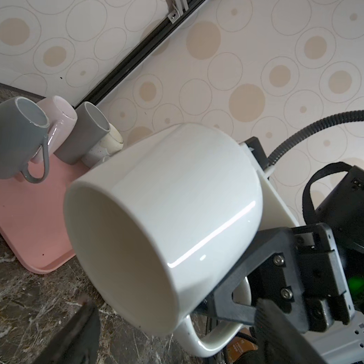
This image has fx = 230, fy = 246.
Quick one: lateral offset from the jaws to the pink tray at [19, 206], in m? 0.237 m to the left
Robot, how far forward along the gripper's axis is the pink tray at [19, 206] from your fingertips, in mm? about 242 mm
